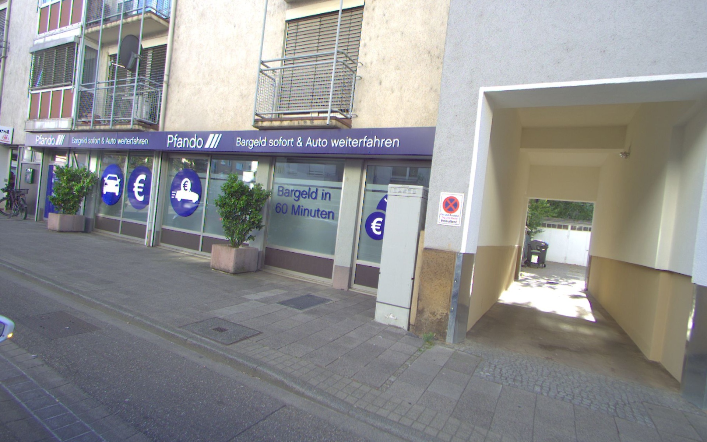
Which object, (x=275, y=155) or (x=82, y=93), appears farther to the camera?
(x=82, y=93)

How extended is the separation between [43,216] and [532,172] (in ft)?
58.0

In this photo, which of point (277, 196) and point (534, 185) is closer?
point (277, 196)

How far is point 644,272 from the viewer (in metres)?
5.85

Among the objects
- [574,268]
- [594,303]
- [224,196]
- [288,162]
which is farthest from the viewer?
[574,268]

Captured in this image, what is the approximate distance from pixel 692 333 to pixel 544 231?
2524 cm

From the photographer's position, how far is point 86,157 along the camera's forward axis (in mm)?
11438

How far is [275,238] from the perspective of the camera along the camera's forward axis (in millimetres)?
8139

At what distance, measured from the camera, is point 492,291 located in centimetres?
722

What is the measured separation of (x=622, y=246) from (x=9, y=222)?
1731 centimetres

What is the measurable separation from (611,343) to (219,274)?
6875 mm

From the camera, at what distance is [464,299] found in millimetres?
4543

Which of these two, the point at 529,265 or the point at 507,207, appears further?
the point at 529,265

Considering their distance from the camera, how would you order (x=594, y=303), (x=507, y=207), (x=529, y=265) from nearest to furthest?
(x=507, y=207)
(x=594, y=303)
(x=529, y=265)

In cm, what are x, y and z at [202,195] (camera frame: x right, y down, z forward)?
(-380, -84, 903)

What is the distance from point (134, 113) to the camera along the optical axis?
9473mm

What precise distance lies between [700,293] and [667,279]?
5.13ft

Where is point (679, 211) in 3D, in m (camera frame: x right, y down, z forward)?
(4.24, -0.24, 4.75)

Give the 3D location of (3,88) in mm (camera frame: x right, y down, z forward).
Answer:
(-14104, -5475, 14585)

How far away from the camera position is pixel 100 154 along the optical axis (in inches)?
440

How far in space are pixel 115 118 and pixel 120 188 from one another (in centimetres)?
196

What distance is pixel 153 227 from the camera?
31.5 feet

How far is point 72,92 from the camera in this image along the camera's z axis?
1072cm
